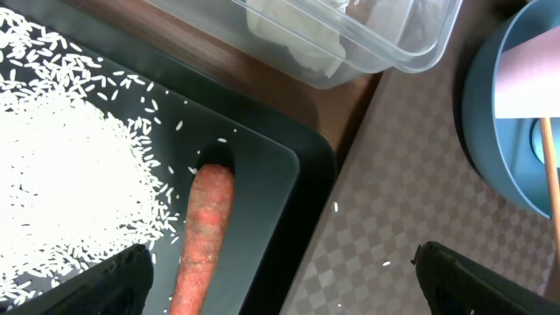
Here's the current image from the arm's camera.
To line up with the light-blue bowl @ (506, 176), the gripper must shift right.
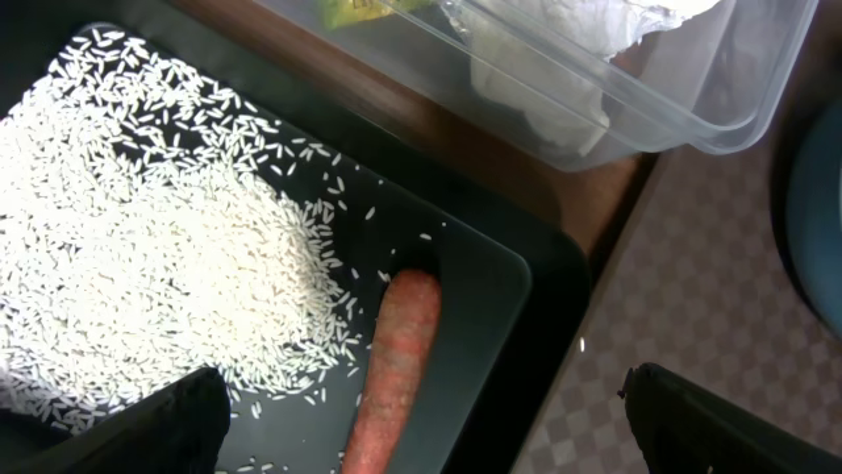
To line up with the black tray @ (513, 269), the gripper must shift right.
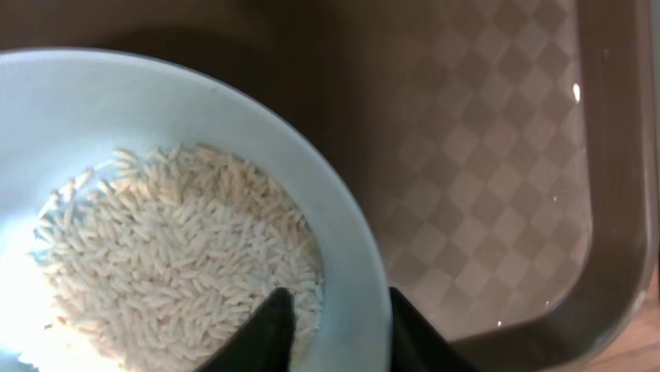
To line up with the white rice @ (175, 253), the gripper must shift left.
